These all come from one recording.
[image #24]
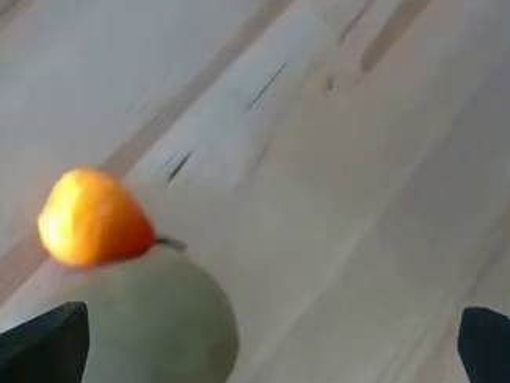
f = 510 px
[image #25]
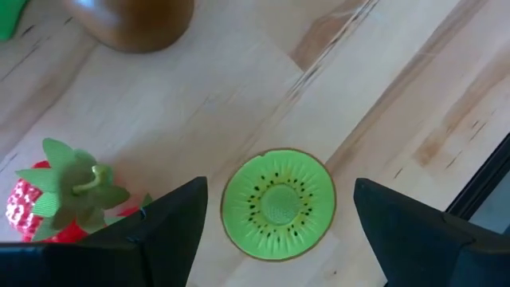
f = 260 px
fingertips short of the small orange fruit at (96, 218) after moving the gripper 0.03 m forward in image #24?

Yes.

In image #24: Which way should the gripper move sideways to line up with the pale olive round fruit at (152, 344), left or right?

Left.

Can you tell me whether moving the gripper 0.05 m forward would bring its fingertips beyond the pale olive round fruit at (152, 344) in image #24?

Yes.

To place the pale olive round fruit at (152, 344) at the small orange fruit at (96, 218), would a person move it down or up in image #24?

Up.

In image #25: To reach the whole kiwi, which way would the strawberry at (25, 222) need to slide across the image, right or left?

Right.

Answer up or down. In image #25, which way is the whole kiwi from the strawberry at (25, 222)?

Up.

